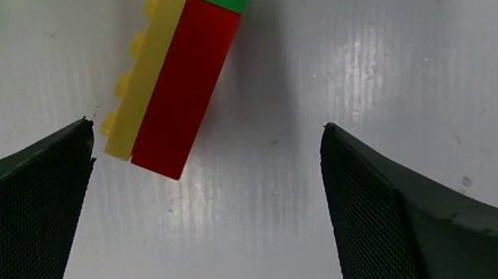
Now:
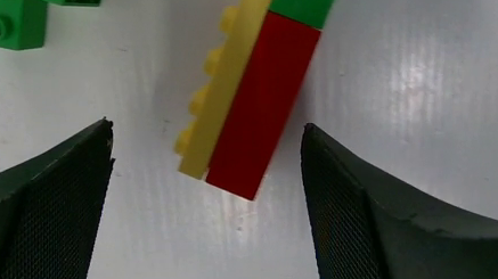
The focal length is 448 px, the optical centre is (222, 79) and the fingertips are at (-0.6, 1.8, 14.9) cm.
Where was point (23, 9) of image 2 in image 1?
out of view
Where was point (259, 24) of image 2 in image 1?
[180, 9]
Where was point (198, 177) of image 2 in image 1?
[125, 158]
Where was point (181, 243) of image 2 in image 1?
[113, 226]
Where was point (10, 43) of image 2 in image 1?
out of view
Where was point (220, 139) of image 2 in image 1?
[144, 121]
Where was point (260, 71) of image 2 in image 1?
[182, 54]
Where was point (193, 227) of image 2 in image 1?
[124, 209]
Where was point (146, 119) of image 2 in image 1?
[75, 103]
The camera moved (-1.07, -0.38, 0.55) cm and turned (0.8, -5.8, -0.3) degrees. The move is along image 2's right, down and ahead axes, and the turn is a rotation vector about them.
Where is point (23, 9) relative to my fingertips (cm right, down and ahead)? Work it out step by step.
In image 1: out of view, so can't triangulate
Estimated depth ≈ 17.3 cm
Right of the camera = (x − centre x) × depth / focal length = (23 − 222) × 17.3 / 448 = -7.7 cm
Down from the camera = (y − centre y) × depth / focal length = (9 − 79) × 17.3 / 448 = -2.7 cm
From the fingertips = (right, down, depth) − fingertips = (-7.7, -2.7, 17.3) − (-0.6, 1.8, 14.9) = (-7.1, -4.5, 2.4) cm
Between the fingers? no
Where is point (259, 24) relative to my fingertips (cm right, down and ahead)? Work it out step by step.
In image 1: (180, 9)
Lens distortion: small
Without the rotation = (180, 9) rotated by (-0.8, 5.8, 0.3) degrees = (226, 16)
Parallax in x = 226 − 259 = -33 px
Pixels from centre = 226 − 222 = 4 px
Depth = (focal length × move right − pixels from centre × move ahead) / parallax = (448 × (-1.07) − 4 × 0.55) / (-33) = (-479.36 − 2.2) / (-33) = -481.56 / (-33) = 14.6 cm
Right of the camera = (x − centre x) × depth / focal length = (259 − 222) × 14.6 / 448 = 1.2 cm
Down from the camera = (y − centre y) × depth / focal length = (24 − 79) × 14.6 / 448 = -1.8 cm
From the fingertips = (right, down, depth) − fingertips = (1.2, -1.8, 14.6) − (-0.6, 1.8, 14.9) = (1.8, -3.6, -0.3) cm
Between the fingers? no
